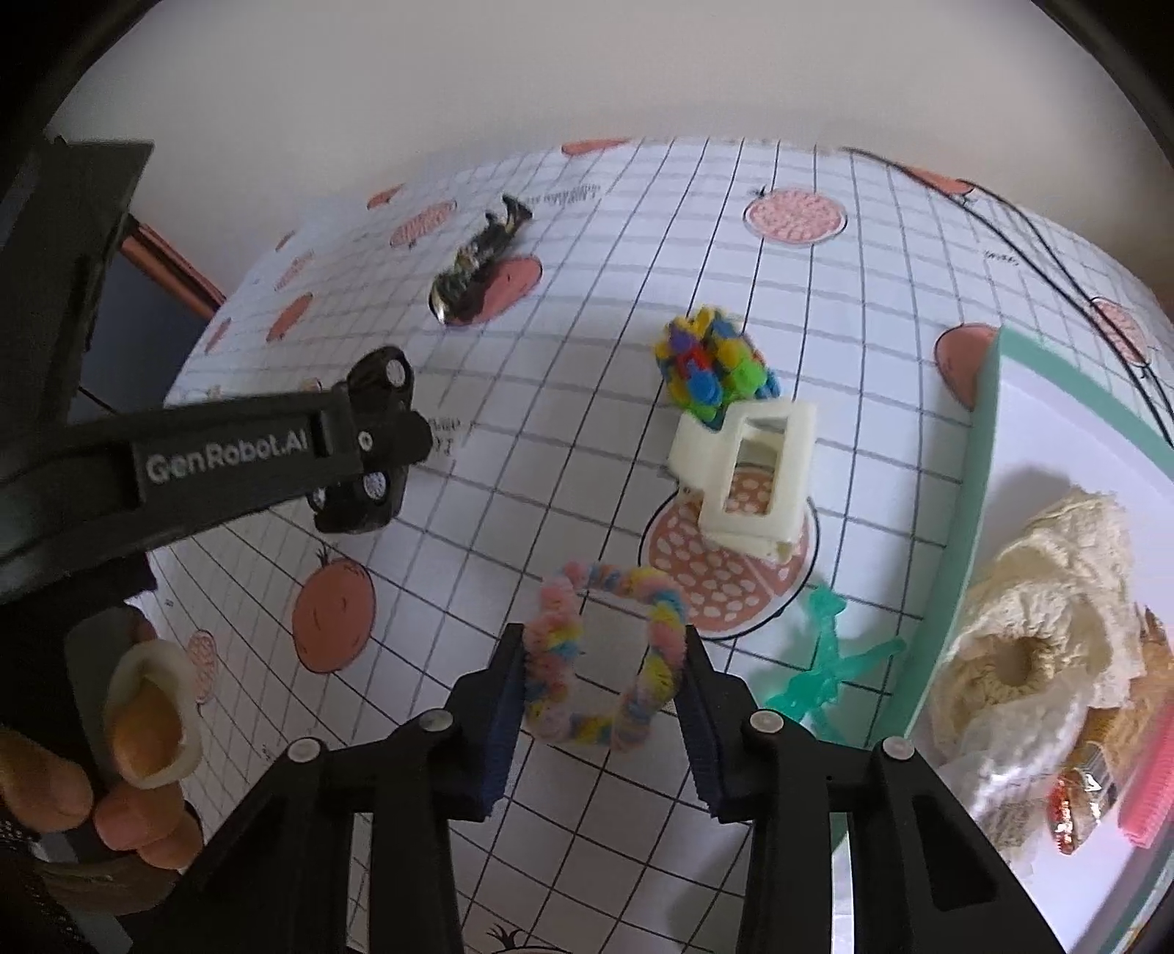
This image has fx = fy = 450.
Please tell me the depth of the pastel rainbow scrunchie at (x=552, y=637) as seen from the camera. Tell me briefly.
Relative to the camera, the pastel rainbow scrunchie at (x=552, y=637) sits at a depth of 11.2cm.
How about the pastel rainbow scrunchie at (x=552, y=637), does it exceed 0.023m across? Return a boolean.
true
